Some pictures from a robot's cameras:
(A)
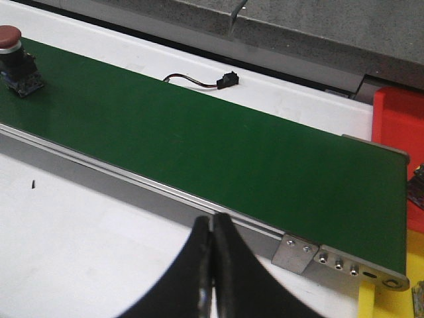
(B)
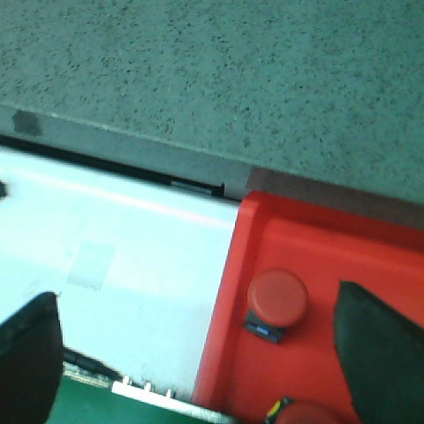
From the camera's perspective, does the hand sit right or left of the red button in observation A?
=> right
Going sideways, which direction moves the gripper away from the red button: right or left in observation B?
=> left
